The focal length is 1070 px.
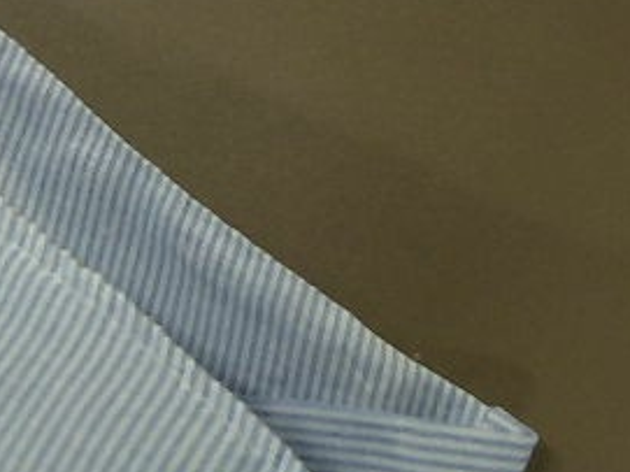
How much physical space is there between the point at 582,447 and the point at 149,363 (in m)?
0.09

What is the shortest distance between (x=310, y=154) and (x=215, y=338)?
42 millimetres

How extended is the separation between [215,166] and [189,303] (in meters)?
0.03

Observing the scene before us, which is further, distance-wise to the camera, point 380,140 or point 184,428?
point 380,140

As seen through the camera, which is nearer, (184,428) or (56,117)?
(184,428)

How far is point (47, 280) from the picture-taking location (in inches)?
8.00

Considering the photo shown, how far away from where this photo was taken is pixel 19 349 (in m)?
0.20

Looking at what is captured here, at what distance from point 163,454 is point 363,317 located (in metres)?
0.05

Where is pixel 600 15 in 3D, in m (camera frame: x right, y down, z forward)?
(0.057, -0.044, 0.215)

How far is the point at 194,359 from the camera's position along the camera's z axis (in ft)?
0.70

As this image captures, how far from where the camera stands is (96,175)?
0.715 feet

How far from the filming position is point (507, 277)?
21.4 cm

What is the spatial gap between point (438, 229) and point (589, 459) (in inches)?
2.11

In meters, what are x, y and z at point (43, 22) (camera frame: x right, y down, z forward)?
(-0.058, -0.045, 0.226)

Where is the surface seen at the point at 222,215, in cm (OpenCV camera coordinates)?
(-1.9, -0.4, 22.1)

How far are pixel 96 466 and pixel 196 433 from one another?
1.9 cm

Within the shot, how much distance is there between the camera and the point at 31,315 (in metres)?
0.20

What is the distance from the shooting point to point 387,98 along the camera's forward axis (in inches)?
8.60

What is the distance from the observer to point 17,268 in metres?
0.20

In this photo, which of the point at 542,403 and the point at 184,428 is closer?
the point at 184,428

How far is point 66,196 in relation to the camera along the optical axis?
0.716 feet
